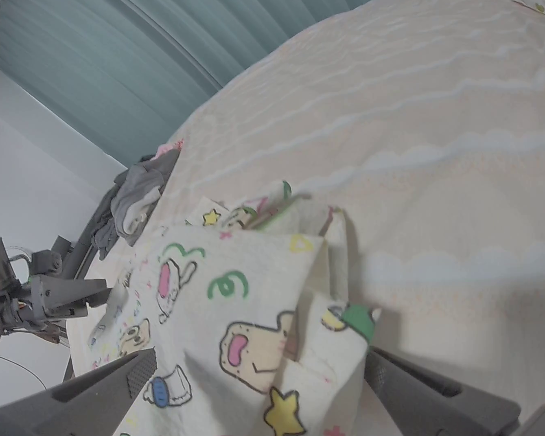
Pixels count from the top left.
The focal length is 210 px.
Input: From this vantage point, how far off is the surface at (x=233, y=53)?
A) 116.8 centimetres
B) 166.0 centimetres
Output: A
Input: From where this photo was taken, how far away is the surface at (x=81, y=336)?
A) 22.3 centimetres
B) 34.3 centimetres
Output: B
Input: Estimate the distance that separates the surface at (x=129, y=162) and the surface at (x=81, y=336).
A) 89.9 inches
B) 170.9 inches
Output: A
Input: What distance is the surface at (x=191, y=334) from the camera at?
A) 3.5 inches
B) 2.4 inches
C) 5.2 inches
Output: A
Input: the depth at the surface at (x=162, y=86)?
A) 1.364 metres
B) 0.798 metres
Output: A
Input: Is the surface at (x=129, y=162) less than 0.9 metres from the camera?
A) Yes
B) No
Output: B
